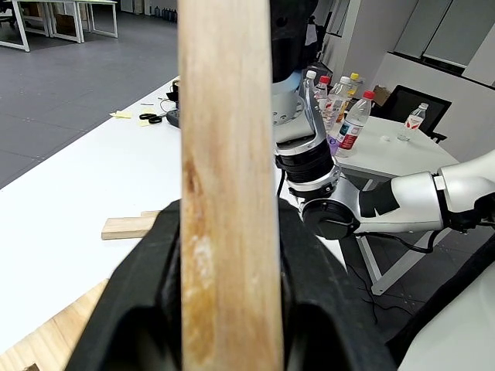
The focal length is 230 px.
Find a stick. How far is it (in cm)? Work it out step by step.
Pixel: (229, 227)
Opposite edges: (182, 186), (273, 184)
Span in pixels = sqrt((273 - 182)^2 + (186 - 184)^2) = 91 px
True span: about 2.3 cm
Distance from the camera = focal length * true span / span in pixels = 230 * 2.3 / 91 = 5.8 cm
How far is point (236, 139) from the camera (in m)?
0.061
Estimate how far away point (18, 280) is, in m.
0.343
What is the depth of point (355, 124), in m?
0.792
